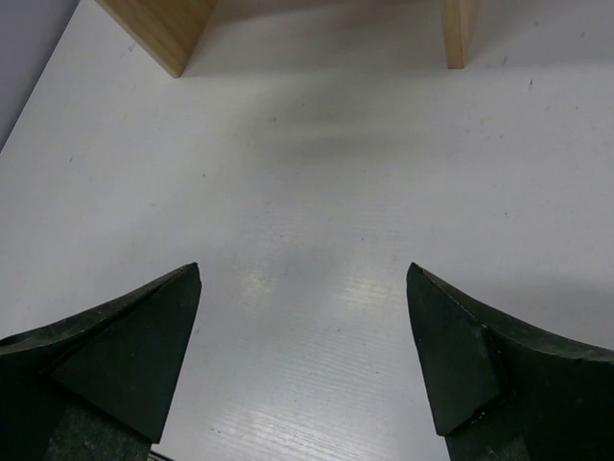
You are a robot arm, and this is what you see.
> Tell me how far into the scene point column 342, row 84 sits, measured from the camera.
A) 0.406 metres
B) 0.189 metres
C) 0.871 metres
A
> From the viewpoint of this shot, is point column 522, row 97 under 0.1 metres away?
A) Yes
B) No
B
